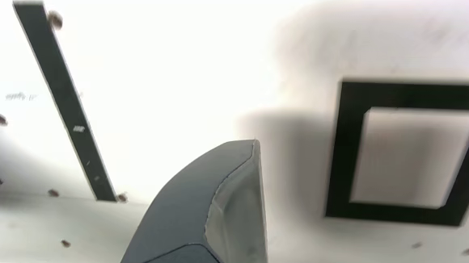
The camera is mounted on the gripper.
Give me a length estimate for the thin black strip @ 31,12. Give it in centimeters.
close to 14.6 cm
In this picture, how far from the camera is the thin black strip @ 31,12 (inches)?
7.2 in.
